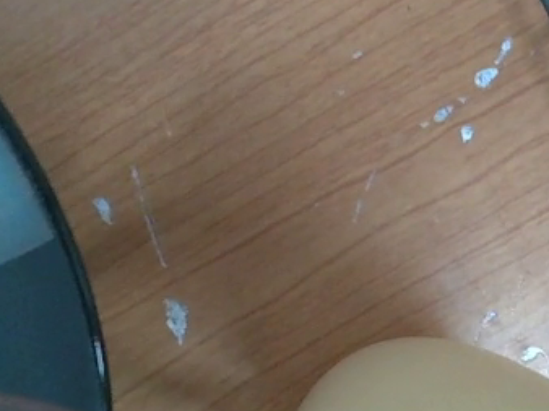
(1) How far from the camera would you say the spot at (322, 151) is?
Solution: Close to 18.4cm.
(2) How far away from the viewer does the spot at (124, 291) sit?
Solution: Close to 18.6cm.
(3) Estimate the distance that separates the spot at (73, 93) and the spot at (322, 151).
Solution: Estimated: 7.1cm.
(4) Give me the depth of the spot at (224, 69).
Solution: About 18.2cm from the camera.
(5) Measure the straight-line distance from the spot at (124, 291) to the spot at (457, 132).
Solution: It comes to 10.7cm.
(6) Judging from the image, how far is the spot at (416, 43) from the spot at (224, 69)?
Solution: Looks like 5.4cm.
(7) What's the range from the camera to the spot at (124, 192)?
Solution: 18.4cm or so.
